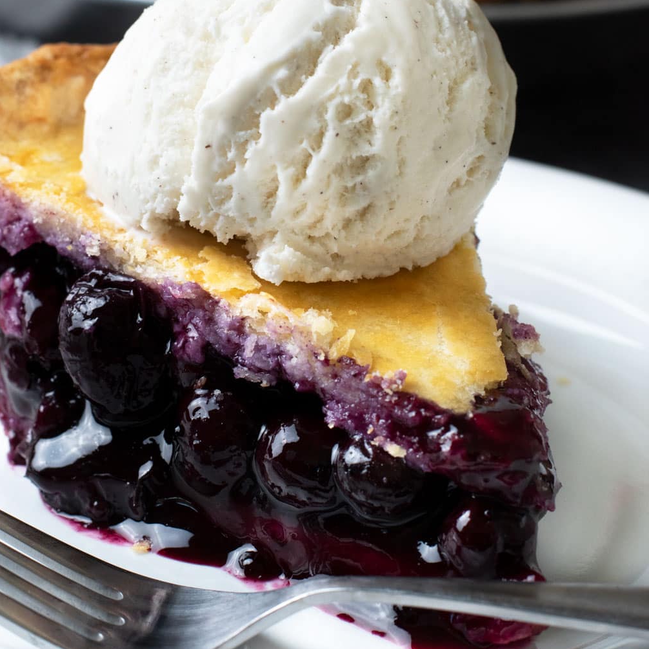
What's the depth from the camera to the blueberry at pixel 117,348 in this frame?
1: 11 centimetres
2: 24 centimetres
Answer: 2
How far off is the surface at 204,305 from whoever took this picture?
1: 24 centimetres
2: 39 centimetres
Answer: 1
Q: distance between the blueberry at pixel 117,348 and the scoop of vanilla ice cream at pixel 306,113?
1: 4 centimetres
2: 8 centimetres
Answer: 1
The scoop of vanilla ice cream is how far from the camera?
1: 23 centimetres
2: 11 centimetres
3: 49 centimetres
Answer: 1
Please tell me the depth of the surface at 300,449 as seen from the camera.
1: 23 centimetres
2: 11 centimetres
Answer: 1
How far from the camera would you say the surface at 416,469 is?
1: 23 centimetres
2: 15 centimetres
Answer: 1
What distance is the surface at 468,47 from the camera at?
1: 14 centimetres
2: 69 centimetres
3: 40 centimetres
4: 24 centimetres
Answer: 4
